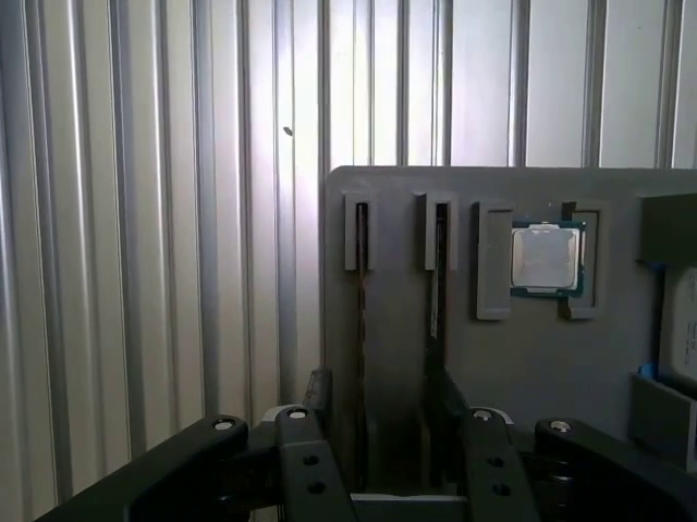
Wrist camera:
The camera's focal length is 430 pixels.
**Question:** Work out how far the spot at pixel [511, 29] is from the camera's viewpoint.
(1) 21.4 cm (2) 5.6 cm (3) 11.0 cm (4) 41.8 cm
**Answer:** 1

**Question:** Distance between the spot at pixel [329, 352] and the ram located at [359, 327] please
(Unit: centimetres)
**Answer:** 2.1 cm.

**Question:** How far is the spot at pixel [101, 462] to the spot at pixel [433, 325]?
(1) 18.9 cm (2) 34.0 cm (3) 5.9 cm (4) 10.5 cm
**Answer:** 1

